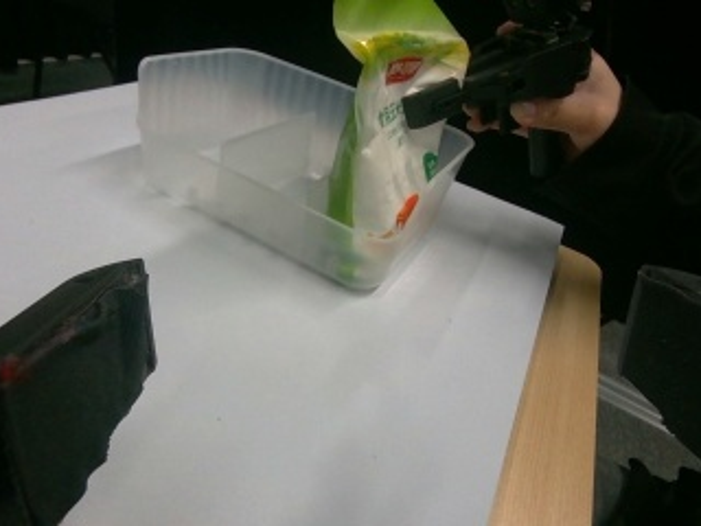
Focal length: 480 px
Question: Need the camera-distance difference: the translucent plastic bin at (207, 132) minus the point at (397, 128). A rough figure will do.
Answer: 5 in

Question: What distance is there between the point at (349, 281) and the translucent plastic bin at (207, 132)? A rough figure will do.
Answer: 8 in

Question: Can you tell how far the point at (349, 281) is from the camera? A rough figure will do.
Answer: 13 in

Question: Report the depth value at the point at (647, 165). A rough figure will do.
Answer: 13 in

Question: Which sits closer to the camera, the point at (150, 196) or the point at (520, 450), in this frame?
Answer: The point at (520, 450)

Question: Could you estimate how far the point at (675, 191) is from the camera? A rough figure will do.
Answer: 14 in

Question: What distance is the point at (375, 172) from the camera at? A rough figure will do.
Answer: 12 in

